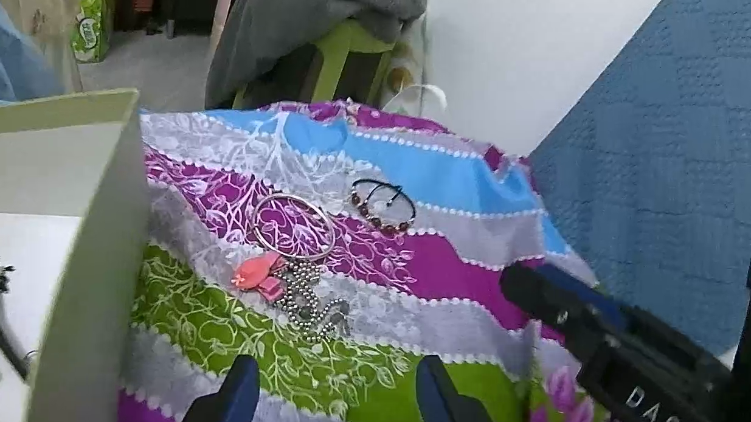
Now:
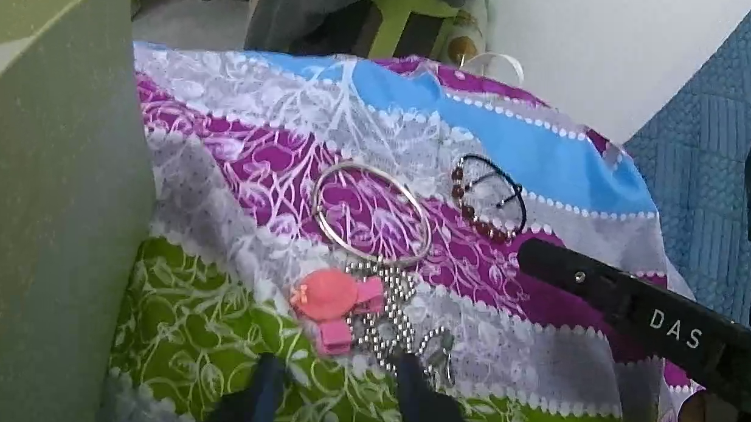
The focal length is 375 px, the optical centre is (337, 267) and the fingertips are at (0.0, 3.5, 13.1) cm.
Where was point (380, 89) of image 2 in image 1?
[305, 135]
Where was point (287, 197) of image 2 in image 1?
[237, 218]
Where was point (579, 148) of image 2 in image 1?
[470, 164]
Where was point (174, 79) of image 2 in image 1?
[157, 137]
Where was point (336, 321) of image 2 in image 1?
[266, 294]
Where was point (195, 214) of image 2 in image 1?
[174, 233]
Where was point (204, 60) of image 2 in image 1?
[177, 120]
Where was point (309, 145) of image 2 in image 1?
[251, 182]
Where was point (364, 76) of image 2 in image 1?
[293, 126]
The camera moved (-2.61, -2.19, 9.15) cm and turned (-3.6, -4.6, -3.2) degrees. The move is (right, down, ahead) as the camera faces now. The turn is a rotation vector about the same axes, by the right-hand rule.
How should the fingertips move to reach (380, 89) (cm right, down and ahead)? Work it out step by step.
In image 1: (305, 135)
Lens distortion: too large to triangulate
Depth by eye ≈ 23.7 cm
Right of the camera ≈ 3.0 cm
Down from the camera ≈ -12.4 cm
From the fingertips = (right, down, depth) − fingertips = (3.0, -12.4, 23.7) − (0.0, 3.5, 13.1) = (3.0, -15.9, 10.6) cm
Would closing now pinch that exact spot? no
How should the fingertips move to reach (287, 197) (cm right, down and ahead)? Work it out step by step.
In image 1: (237, 218)
Lens distortion: too large to triangulate
Depth by eye ≈ 17.6 cm
Right of the camera = (x − centre x) × depth / focal length = (287 − 337) × 17.6 / 375 = -2.3 cm
Down from the camera = (y − centre y) × depth / focal length = (197 − 267) × 17.6 / 375 = -3.3 cm
From the fingertips = (right, down, depth) − fingertips = (-2.3, -3.3, 17.6) − (0.0, 3.5, 13.1) = (-2.3, -6.8, 4.5) cm
Would closing now pinch that exact spot? no
